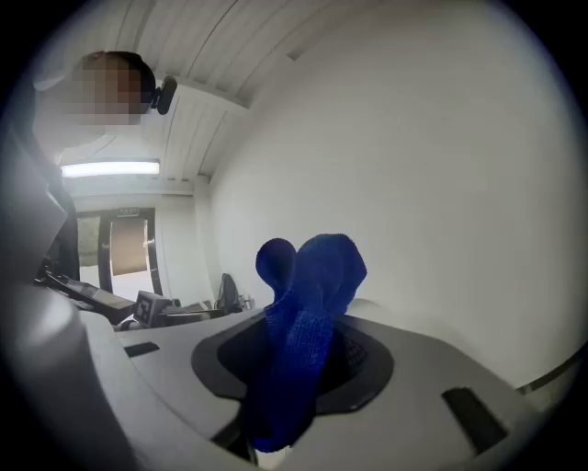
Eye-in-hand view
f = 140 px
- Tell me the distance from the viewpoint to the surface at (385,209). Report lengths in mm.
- Somewhere near 451 mm.
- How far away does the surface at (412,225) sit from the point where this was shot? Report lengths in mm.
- The depth is 392 mm.
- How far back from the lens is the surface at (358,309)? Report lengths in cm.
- Somewhere near 42.3 cm.
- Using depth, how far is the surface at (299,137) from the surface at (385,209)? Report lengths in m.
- Estimated: 0.611 m.
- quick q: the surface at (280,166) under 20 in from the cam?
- No.
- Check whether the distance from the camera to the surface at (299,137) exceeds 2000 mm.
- No.
